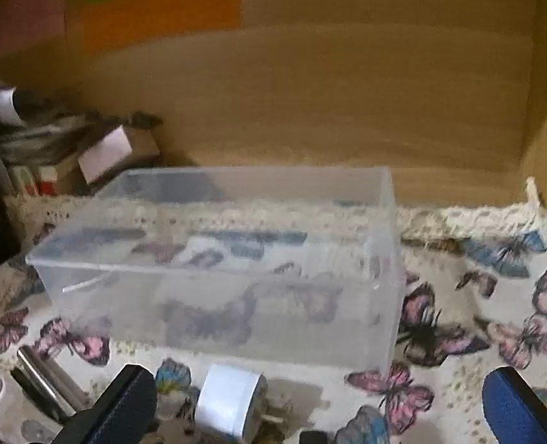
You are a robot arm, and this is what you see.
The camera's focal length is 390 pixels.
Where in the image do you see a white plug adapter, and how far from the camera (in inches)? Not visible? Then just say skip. <229, 401>, 7 in
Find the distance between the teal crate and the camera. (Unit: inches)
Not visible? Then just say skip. skip
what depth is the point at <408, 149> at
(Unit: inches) 16 in.
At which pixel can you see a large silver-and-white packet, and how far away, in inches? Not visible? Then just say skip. skip
